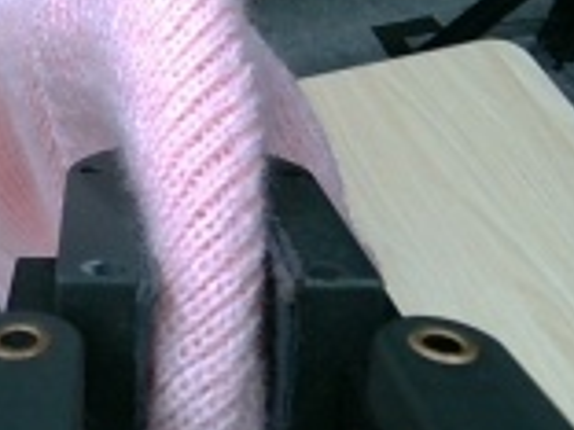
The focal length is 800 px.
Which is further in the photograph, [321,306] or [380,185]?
[380,185]

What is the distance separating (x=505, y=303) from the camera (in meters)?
0.517

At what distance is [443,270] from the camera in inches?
20.72

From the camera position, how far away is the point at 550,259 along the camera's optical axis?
0.542 metres

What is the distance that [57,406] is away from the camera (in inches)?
2.45

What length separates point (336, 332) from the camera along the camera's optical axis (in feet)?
0.270

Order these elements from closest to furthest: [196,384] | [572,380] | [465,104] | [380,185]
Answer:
[196,384]
[572,380]
[380,185]
[465,104]

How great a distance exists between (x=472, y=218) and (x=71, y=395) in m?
0.506

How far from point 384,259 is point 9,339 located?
0.463m

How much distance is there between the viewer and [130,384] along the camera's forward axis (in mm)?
79

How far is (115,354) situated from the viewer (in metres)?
0.078

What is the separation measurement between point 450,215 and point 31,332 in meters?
0.498

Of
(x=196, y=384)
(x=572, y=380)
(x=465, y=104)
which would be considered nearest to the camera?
(x=196, y=384)

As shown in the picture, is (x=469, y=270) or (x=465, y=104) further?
(x=465, y=104)

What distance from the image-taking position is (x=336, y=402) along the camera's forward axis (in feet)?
0.277

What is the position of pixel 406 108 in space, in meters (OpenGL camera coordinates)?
(0.082, 0.077, -0.604)

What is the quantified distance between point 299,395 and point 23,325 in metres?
0.029

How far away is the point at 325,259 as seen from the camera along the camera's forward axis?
86 millimetres

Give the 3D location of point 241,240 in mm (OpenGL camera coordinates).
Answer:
(-5, -3, -84)

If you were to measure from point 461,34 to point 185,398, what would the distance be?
1.520 meters

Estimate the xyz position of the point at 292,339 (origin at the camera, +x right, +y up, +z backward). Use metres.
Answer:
(0.000, -0.012, -0.082)

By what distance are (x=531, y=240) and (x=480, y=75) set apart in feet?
0.480

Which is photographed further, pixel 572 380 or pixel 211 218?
pixel 572 380
